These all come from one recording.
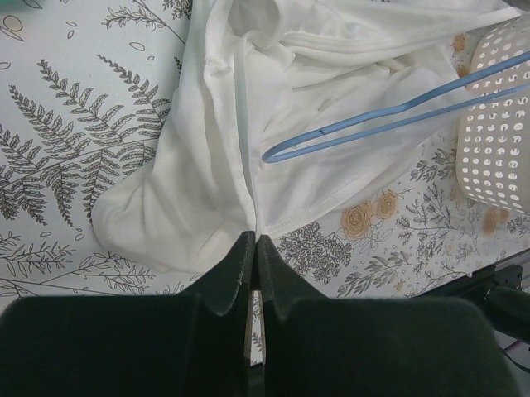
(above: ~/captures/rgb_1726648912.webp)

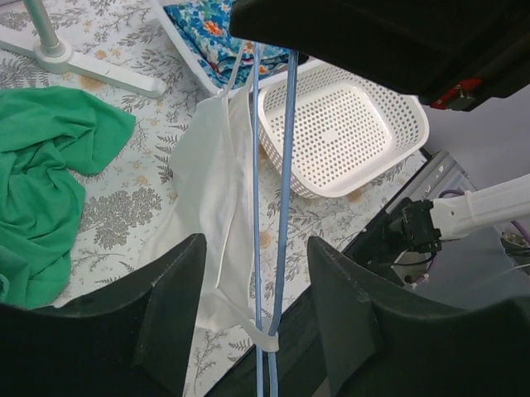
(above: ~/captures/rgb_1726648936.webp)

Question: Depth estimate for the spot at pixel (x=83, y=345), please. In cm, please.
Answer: 5.0cm

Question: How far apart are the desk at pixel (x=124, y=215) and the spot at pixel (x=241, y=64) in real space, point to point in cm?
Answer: 34.4cm

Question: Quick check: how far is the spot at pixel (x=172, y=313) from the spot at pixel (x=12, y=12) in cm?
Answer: 71.6cm

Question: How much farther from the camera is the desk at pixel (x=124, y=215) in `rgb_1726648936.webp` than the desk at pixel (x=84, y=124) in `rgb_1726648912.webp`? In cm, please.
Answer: 33.2cm

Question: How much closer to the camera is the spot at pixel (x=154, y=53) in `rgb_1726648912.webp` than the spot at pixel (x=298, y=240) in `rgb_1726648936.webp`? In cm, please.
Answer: 40.0cm

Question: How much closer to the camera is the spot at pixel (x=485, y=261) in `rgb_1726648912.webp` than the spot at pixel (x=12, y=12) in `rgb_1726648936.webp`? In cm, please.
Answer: 11.4cm

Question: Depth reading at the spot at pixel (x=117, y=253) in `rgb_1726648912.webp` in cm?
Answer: 19.7cm

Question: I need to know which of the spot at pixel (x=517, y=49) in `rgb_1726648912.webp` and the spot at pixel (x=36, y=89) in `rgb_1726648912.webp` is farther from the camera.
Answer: the spot at pixel (x=517, y=49) in `rgb_1726648912.webp`

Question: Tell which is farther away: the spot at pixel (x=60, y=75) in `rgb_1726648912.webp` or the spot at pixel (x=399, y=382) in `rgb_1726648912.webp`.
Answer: the spot at pixel (x=60, y=75) in `rgb_1726648912.webp`

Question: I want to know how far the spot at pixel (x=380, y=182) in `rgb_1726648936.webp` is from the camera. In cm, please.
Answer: 69.4cm

